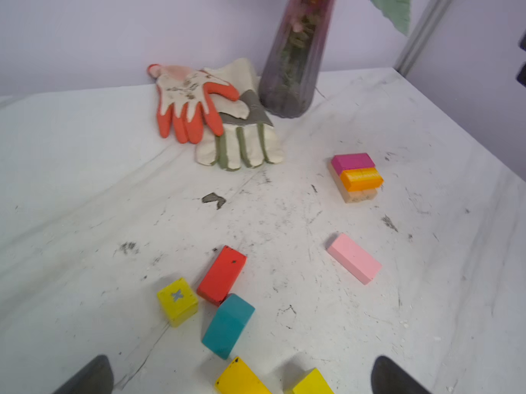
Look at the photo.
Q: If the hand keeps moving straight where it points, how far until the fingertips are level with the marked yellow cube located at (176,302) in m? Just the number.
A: 0.13
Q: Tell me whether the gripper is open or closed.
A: open
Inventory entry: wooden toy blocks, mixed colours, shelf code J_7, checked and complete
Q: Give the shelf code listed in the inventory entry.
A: J_7
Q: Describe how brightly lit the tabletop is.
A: brightly and fairly evenly lit
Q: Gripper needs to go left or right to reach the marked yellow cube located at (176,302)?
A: left
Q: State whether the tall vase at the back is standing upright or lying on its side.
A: standing upright
